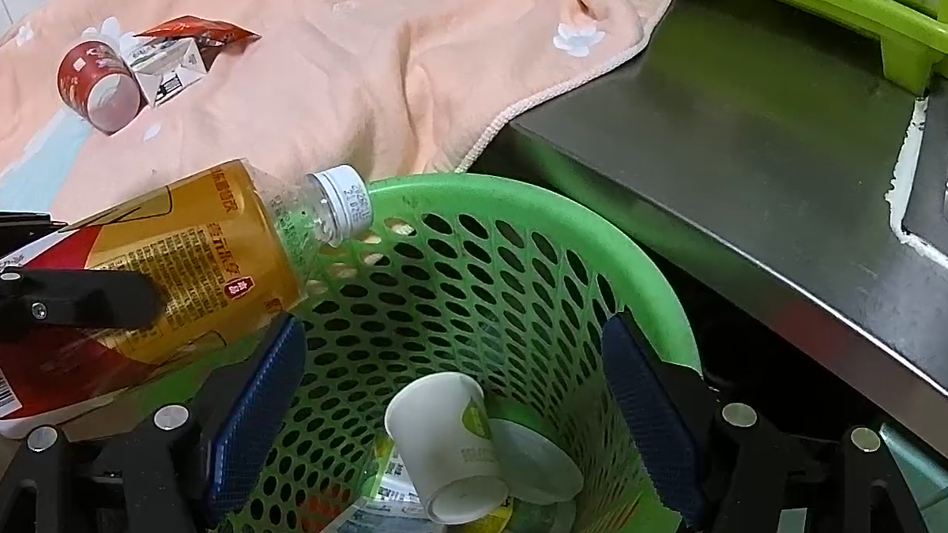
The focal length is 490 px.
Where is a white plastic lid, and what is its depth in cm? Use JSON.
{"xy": [347, 196], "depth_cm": 18.2}
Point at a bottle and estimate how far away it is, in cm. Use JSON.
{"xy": [229, 242], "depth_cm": 14.6}
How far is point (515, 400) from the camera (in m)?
0.387
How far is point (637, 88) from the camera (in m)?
0.270
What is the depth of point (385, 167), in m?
0.301
